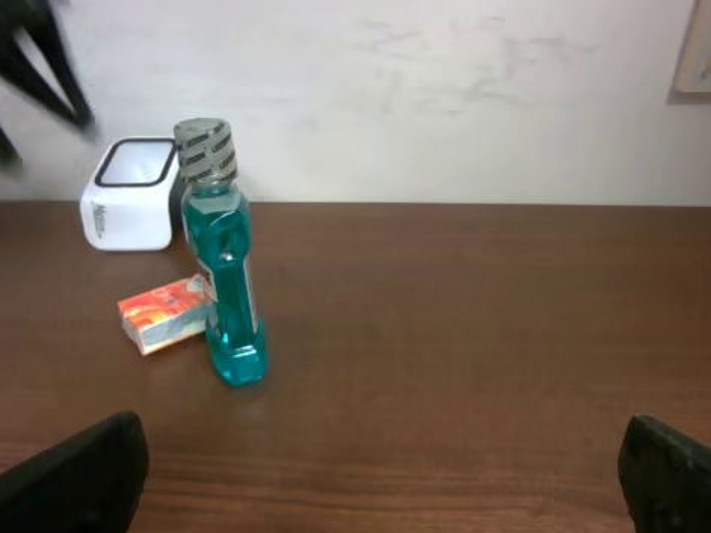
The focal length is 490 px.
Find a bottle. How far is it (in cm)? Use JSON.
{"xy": [215, 206], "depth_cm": 27.9}
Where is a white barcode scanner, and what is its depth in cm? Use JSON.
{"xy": [135, 187], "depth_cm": 49.6}
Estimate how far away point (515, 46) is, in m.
0.535
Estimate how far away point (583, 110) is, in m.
0.569
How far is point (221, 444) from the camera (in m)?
0.299
